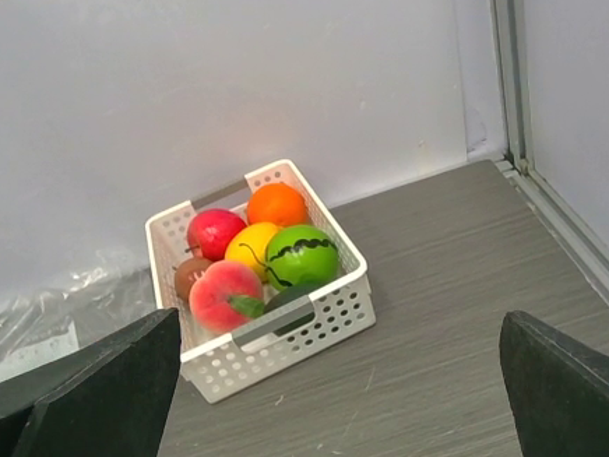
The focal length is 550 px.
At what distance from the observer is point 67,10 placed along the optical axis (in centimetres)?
65.1

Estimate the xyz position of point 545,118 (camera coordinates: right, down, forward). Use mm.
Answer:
(301, -138, 671)

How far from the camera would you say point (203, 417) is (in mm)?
544

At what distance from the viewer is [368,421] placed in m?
0.479

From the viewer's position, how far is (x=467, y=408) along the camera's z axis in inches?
17.99

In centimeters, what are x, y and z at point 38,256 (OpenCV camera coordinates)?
(-38.1, 4.1, 81.3)

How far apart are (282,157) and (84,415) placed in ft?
2.245

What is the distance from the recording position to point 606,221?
22.74 inches

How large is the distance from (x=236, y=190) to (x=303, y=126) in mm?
125

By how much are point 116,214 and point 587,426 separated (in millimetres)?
768

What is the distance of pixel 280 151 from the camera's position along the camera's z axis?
0.765 metres

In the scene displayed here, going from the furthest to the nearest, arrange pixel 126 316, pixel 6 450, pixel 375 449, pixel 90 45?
1. pixel 126 316
2. pixel 90 45
3. pixel 375 449
4. pixel 6 450

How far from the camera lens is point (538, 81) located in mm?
661

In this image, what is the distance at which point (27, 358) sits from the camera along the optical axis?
2.077ft

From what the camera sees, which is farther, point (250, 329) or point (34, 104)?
point (34, 104)

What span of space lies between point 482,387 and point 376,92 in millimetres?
421

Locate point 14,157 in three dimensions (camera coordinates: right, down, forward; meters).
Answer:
(-0.371, -0.090, 0.734)

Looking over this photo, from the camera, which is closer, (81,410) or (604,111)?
(81,410)

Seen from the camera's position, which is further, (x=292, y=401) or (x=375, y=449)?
(x=292, y=401)

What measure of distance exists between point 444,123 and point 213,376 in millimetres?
469

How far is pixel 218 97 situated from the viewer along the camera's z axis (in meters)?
0.718

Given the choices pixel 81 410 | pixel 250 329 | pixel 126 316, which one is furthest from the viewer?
pixel 126 316

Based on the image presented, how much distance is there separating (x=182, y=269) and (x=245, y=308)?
0.114m
